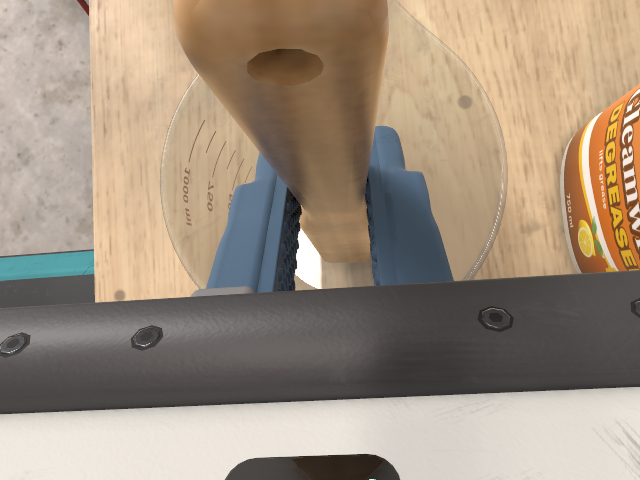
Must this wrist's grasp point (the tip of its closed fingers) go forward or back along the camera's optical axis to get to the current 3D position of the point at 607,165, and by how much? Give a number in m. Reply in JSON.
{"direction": "forward", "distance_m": 0.081}

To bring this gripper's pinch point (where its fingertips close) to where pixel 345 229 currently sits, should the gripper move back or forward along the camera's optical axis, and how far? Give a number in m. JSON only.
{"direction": "forward", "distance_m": 0.021}

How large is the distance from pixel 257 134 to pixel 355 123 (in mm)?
15

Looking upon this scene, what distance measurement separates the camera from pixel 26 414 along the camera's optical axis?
67 mm

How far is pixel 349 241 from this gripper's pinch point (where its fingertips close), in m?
0.06

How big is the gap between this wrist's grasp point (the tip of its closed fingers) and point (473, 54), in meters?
0.21

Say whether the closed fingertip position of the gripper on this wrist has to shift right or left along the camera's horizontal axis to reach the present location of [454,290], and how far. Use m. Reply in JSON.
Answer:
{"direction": "right", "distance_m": 0.017}

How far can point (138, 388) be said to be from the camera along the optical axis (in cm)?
6.7

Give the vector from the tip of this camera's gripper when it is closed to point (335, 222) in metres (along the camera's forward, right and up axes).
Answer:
(0.004, 0.001, -0.020)

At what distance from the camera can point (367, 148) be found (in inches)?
3.63

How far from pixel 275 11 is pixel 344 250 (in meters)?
0.20

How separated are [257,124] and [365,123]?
0.055 feet

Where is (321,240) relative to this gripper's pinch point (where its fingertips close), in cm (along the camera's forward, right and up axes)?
(4.6, -0.3, -2.6)

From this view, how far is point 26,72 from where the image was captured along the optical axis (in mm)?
1335

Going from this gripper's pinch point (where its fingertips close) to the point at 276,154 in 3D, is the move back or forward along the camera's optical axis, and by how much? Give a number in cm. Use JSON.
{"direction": "back", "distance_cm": 7.3}

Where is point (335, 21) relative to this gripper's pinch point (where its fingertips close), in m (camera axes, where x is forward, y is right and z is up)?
(-0.113, -0.002, -0.005)

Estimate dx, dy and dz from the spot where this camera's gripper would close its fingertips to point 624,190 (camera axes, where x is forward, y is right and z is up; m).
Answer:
(0.067, 0.134, -0.004)

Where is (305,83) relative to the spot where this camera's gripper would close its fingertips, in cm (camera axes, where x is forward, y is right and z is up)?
(-10.2, -0.5, -0.8)

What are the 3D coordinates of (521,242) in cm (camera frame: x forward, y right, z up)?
(30.7, 12.3, -0.2)

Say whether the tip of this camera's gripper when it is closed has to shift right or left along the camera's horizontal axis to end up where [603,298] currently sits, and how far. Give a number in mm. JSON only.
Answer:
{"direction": "right", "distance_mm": 37}
